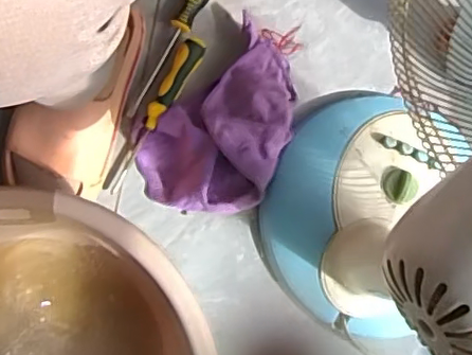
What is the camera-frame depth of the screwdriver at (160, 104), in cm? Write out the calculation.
Edges: (193, 36), (111, 194)
Actual span parallel to the image plane ≈ 20.1 cm
Span in pixels = √((193 - 111)² + (194 - 36)²) = 178 px
Focal length ≈ 610 px
Depth = focal length × actual span / span in pixels = 610 × 20.1 / 178 = 68.9 cm
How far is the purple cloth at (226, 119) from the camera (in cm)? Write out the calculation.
Edges: (267, 29), (181, 211)
Actual span parallel to the image plane ≈ 22.3 cm
Span in pixels = √((267 - 181)² + (211 - 29)²) = 201 px
Depth = focal length × actual span / span in pixels = 610 × 22.3 / 201 = 67.7 cm
